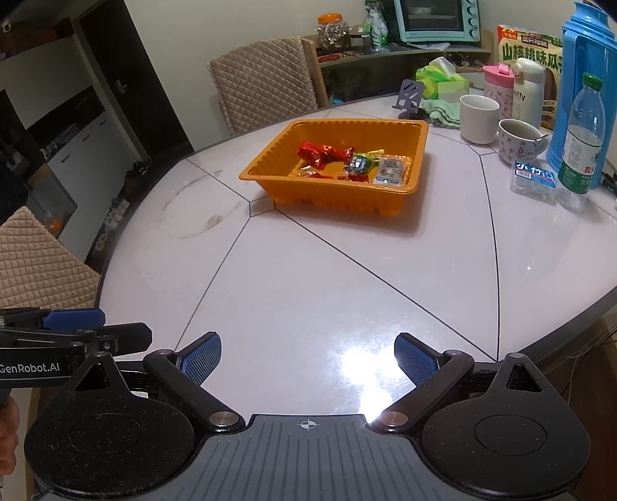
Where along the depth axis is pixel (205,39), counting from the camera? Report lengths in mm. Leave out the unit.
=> 1039
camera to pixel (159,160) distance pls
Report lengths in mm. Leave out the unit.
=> 2693
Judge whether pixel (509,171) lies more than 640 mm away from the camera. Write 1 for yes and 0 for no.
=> 0
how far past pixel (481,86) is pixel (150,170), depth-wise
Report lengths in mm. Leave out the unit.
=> 1548
